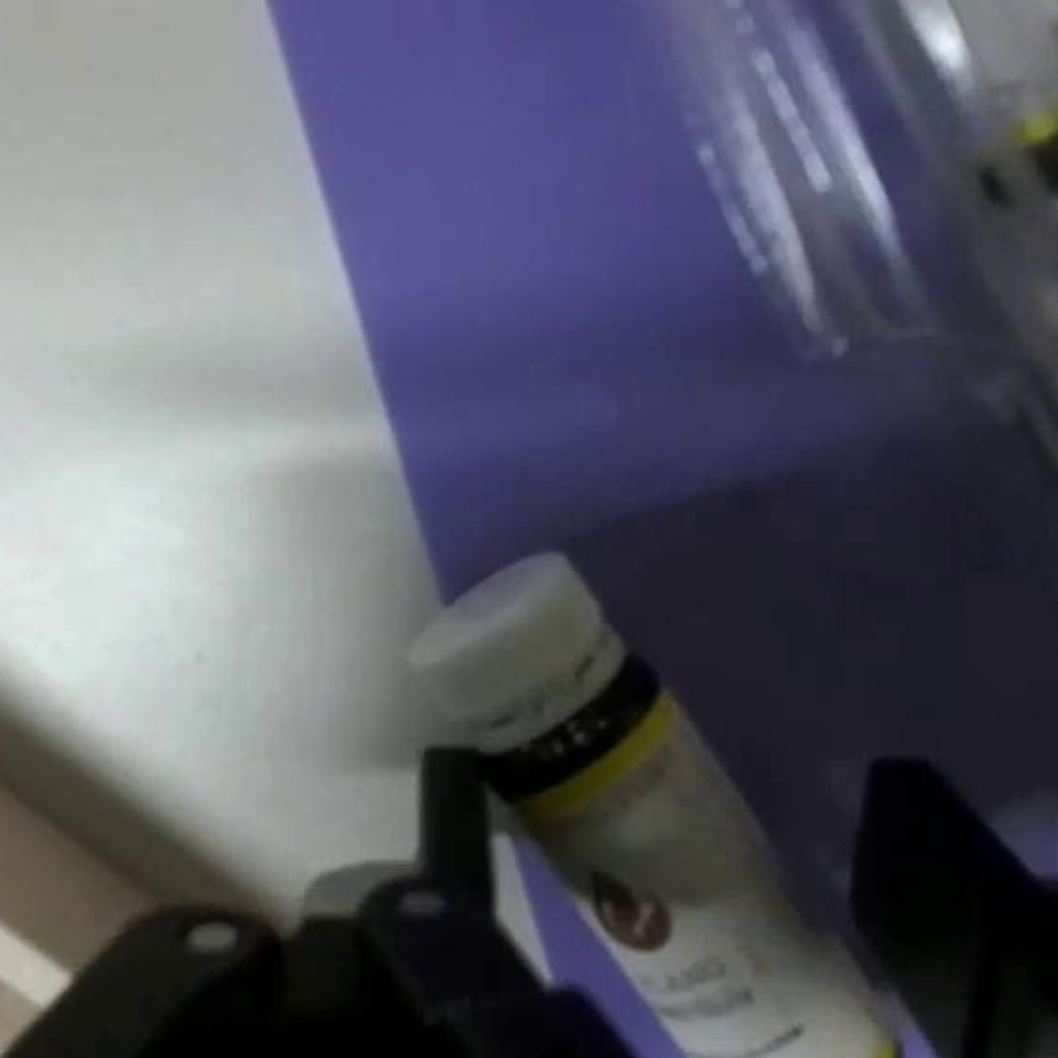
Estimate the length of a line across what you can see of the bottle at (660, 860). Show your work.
Real size: about 2.3 cm
Edge pixels: (587, 918), (741, 798)
Size in pixels = sqrt((741 - 587)^2 + (918 - 798)^2) = 195 px
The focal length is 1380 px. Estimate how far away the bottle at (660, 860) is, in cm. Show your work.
Distance = focal length * real size / size in pixels = 1380 * 2.3 / 195 = 16.3 cm
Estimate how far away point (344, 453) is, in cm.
16.6
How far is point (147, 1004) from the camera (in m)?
0.108
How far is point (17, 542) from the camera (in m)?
0.171
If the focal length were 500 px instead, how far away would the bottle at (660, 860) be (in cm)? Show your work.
Distance = focal length * real size / size in pixels = 500 * 2.3 / 195 = 5.9 cm
